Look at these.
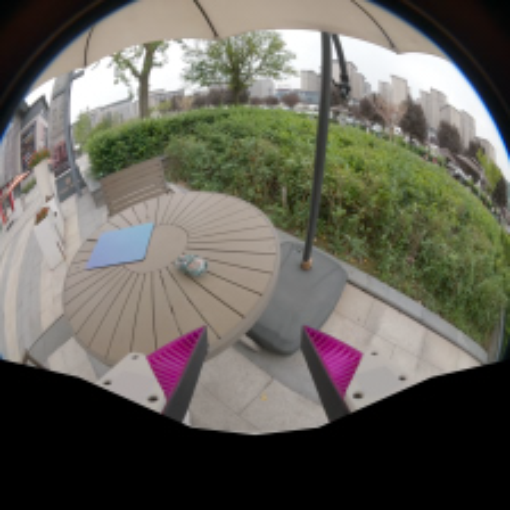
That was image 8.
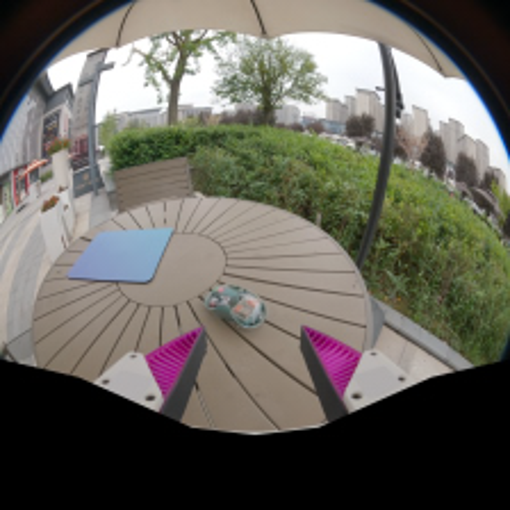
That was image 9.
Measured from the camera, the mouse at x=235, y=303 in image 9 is 29 cm away.
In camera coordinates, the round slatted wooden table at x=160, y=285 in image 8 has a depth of 48 cm.
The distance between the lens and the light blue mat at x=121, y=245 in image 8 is 60 cm.
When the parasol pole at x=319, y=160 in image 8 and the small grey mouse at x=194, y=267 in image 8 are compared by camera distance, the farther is the parasol pole.
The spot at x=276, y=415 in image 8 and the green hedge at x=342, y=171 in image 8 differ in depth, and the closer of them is the spot at x=276, y=415 in image 8.
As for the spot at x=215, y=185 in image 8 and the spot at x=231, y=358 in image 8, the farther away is the spot at x=215, y=185 in image 8.
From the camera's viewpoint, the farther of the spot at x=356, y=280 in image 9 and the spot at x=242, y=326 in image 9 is the spot at x=356, y=280 in image 9.
